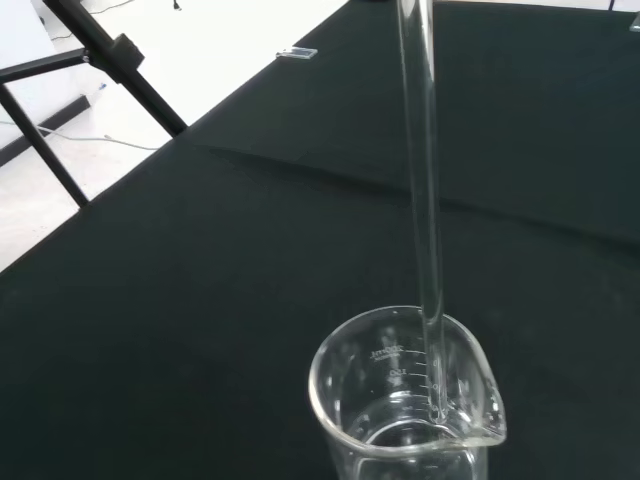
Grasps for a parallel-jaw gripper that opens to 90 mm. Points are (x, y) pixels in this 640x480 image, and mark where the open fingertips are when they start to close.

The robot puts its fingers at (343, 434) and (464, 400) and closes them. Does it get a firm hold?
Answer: No

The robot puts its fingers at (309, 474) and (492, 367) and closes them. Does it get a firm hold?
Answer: Yes

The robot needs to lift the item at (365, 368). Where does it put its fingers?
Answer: [[297, 433], [516, 400]]

